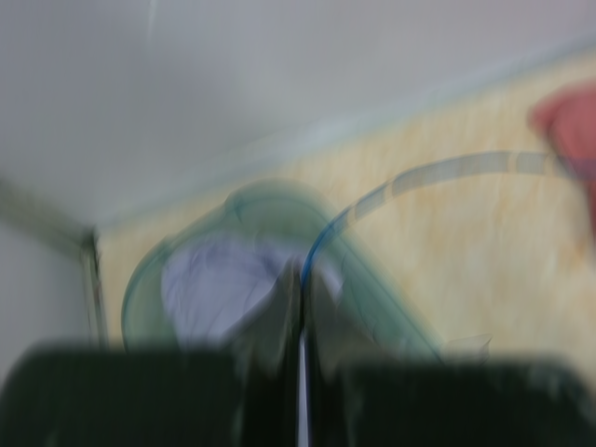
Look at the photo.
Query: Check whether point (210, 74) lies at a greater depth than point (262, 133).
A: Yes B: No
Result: B: No
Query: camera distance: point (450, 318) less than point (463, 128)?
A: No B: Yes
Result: B: Yes
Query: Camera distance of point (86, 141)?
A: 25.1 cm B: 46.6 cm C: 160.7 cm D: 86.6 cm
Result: B: 46.6 cm
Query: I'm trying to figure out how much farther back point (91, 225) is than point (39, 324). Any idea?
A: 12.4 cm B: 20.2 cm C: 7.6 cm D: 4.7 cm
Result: A: 12.4 cm
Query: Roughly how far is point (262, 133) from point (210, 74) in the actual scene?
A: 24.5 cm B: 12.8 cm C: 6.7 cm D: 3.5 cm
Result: B: 12.8 cm
